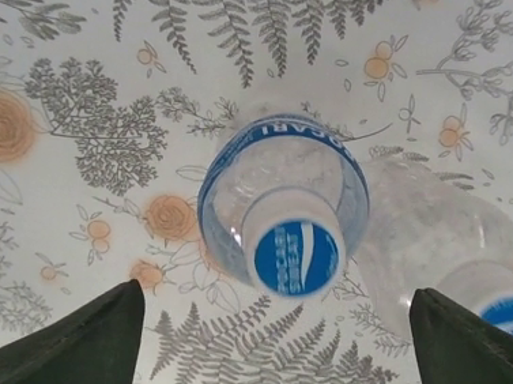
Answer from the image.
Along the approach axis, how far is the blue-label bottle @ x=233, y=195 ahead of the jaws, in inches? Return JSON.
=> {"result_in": 1.8}
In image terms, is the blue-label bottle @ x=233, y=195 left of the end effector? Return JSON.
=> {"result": true}
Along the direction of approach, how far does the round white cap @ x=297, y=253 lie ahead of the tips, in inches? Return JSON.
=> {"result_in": 0.5}
